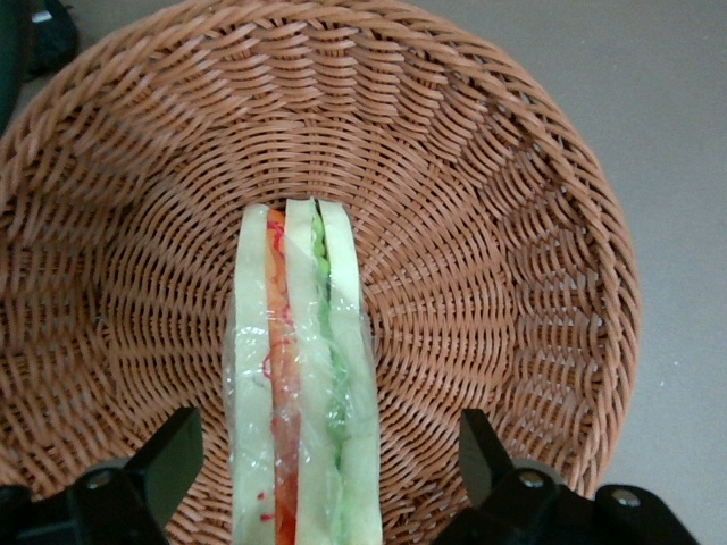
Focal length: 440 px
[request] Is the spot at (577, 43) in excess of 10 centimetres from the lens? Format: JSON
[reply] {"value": true}
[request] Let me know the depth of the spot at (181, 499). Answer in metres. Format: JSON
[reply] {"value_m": 0.131}
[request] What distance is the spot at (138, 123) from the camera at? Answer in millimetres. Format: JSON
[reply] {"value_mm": 195}
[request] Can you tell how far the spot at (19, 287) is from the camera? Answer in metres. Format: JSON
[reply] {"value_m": 0.196}
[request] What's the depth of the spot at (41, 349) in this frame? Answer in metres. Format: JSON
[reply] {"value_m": 0.206}
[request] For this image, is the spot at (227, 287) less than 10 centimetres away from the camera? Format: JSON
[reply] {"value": false}
